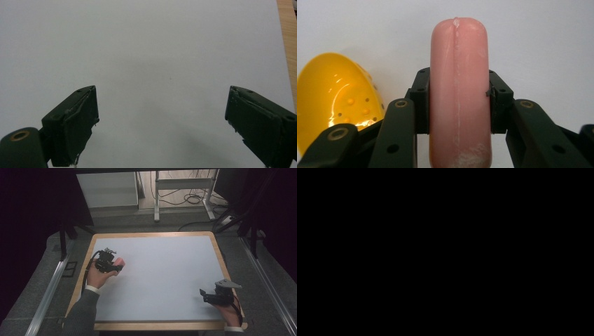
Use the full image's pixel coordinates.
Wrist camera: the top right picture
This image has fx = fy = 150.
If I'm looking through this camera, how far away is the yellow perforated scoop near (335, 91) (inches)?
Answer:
6.5 in.
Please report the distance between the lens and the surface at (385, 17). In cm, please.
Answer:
22.6 cm.
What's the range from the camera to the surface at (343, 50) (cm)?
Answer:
20.6 cm.
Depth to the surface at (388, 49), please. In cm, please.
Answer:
21.1 cm.
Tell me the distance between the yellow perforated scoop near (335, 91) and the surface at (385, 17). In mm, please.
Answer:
128 mm.
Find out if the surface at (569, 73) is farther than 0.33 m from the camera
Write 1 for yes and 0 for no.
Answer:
0
